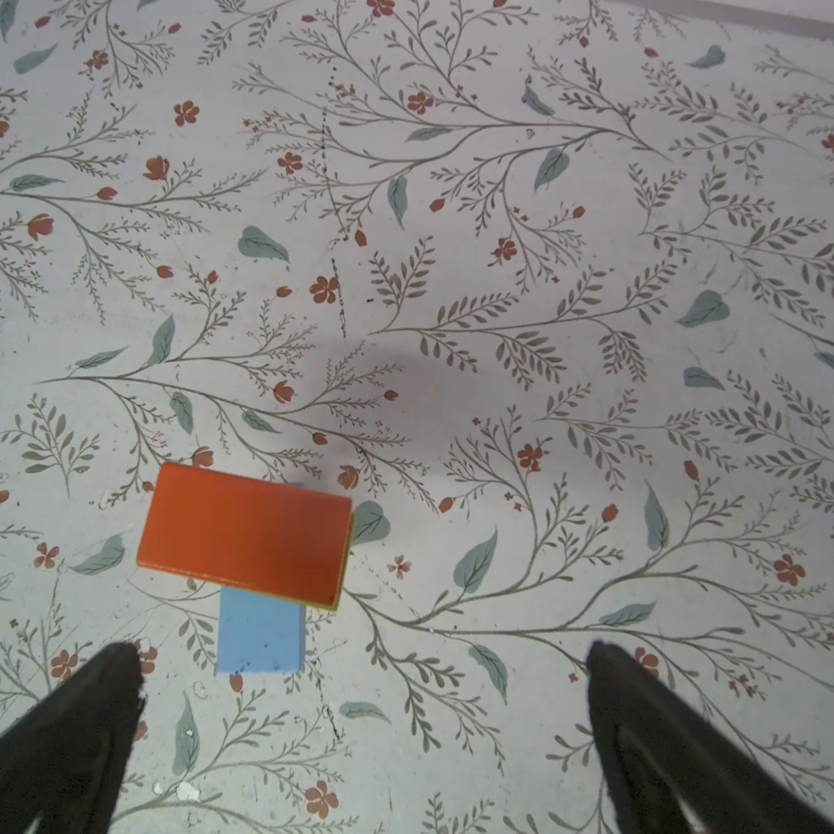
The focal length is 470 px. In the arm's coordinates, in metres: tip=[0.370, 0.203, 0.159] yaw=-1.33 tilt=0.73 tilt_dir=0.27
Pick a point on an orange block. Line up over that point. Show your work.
Orange block: at (260, 536)
Going straight down, the gripper lands at: (367, 595)
Gap right in the image ≈ -0.030 m
Gap up in the image ≈ 0.026 m
Image right, in the arm's axes = (cos(yaw), sin(yaw)) = (cos(-1.33), sin(-1.33)) = (0.238, -0.971)
Image up, in the arm's axes = (-sin(yaw), cos(yaw)) = (0.971, 0.238)
Move = gap right · image right + gap up · image up = -0.030 · (0.238, -0.971) + 0.026 · (0.971, 0.238) = (0.018, 0.035) m
Goal = tip + move = (0.370, 0.203) + (0.018, 0.035) = (0.388, 0.238) m
Length of the move = √(0.018² + 0.035²) = 0.039 m
Lined up before the move (within 0.02 m)? 0.039 ≥ 0.02, so no
